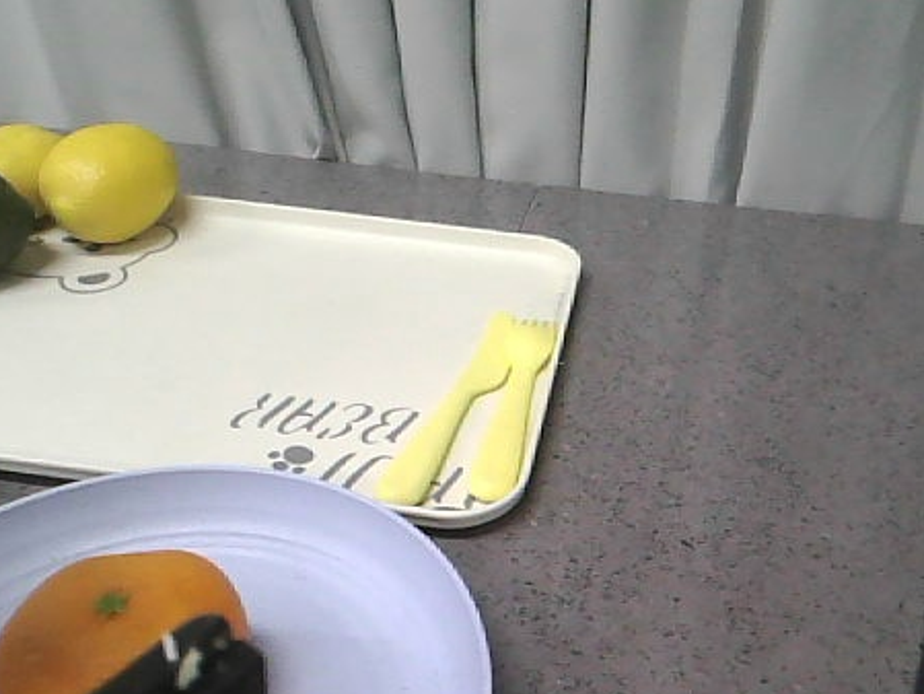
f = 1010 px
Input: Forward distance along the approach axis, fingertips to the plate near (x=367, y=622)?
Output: 8.8 inches
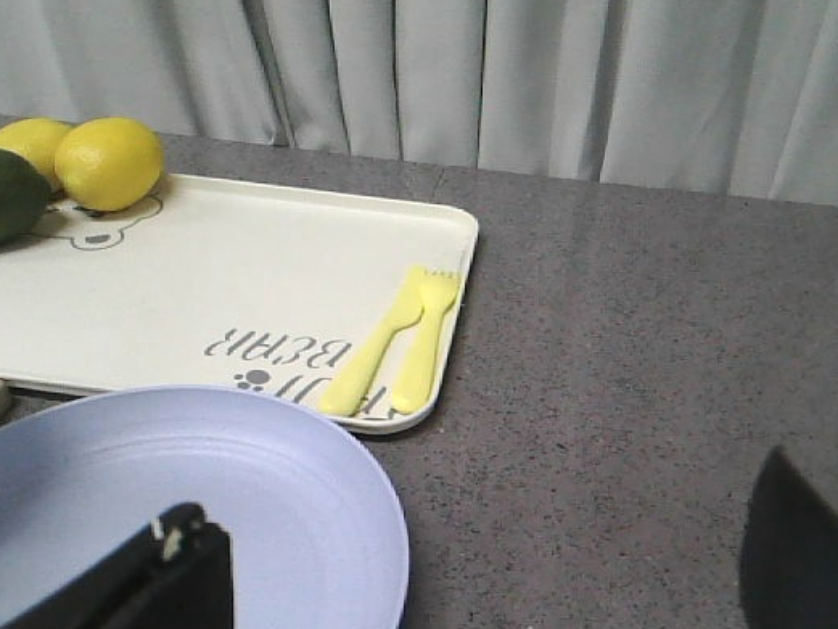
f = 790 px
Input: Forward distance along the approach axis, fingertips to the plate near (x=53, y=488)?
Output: 9.3 inches
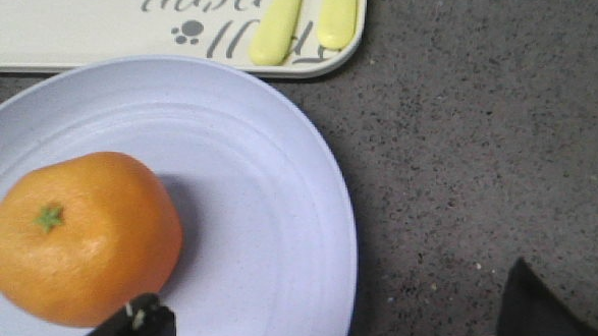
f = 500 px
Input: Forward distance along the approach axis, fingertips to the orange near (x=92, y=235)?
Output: 2.9 inches
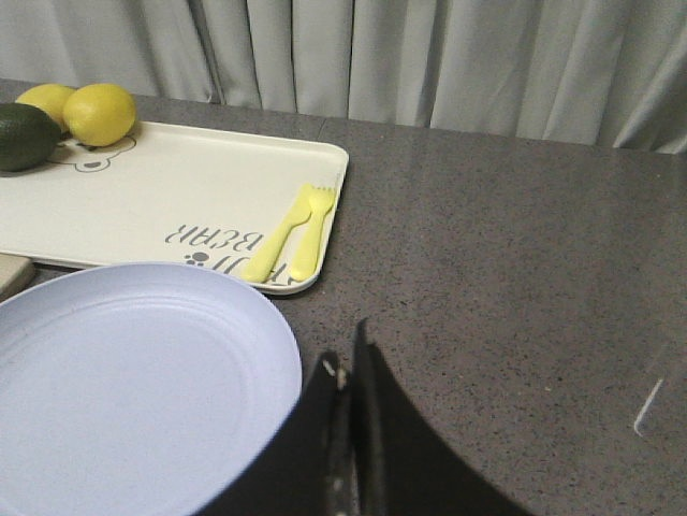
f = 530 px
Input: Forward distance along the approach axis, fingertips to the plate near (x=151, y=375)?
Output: 8.1 inches
